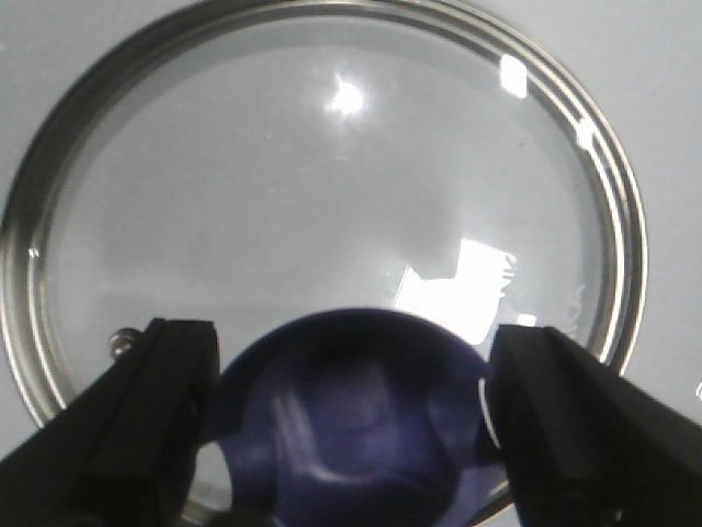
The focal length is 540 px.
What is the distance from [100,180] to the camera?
13.9 cm

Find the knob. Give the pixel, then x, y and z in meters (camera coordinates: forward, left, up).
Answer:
(349,417), at (0.101, 0.000, -0.033)

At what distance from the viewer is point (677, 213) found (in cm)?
15.9

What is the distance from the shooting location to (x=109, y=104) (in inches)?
5.28

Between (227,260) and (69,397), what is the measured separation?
0.199 ft

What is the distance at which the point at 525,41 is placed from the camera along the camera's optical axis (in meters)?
0.138

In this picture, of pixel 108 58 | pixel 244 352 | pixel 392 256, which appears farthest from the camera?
pixel 392 256

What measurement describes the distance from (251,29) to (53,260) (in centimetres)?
8.0

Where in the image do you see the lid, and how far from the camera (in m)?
(319, 209), 0.148 m

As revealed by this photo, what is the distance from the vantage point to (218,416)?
0.322 ft

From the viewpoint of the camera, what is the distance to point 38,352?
5.88 inches

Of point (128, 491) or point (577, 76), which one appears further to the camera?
point (577, 76)

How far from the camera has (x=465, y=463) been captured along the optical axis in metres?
0.101

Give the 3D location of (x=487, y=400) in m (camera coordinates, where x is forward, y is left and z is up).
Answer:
(0.102, -0.026, -0.030)

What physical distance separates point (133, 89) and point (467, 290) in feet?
0.349

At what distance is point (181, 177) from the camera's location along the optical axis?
0.141 m

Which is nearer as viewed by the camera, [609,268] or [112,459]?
[112,459]

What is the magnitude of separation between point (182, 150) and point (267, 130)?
0.022m

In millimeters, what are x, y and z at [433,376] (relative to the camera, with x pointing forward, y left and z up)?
(100, -15, -25)
